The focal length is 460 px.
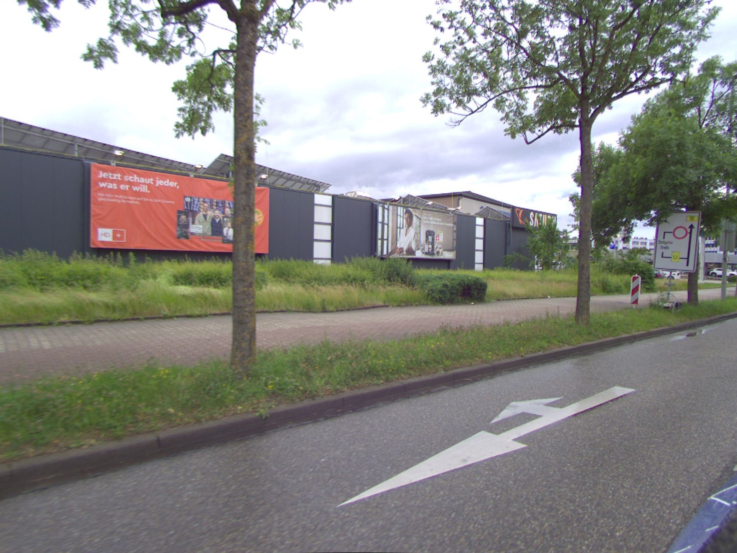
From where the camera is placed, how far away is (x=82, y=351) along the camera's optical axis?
665 cm

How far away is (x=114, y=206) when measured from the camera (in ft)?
59.9

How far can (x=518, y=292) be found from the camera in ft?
67.3

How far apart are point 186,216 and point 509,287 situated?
590 inches

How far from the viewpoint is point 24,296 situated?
9.16 m

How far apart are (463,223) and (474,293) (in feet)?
59.3

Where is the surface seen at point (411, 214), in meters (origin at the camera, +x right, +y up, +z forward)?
(2.80, 3.96, 30.29)

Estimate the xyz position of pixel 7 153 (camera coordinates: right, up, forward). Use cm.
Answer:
(-1310, 429, 1622)

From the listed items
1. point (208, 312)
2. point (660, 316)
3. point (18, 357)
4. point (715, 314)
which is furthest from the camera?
point (715, 314)

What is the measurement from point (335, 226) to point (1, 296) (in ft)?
61.4

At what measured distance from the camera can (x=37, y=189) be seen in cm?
1687

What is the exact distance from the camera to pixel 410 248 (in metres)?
30.4

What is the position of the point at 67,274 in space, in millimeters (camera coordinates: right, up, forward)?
(-7679, 47, 11456)

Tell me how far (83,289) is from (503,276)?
67.8 feet

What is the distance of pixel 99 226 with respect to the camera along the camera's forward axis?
17.9 m

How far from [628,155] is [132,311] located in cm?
1924

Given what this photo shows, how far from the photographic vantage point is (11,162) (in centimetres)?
1631

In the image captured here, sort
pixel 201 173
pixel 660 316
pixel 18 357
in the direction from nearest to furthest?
pixel 18 357
pixel 660 316
pixel 201 173

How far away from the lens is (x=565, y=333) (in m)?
9.61

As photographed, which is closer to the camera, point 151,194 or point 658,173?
point 658,173

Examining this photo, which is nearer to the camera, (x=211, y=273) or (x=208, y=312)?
(x=208, y=312)

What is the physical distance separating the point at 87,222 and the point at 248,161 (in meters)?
16.1

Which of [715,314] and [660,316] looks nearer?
[660,316]
